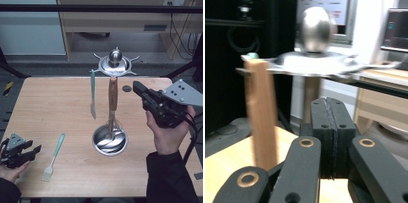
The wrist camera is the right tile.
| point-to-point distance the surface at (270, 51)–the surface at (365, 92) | 0.9 metres |
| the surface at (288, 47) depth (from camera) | 1.6 metres |
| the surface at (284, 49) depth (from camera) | 1.6 metres |
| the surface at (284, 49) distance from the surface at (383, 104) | 0.9 metres |
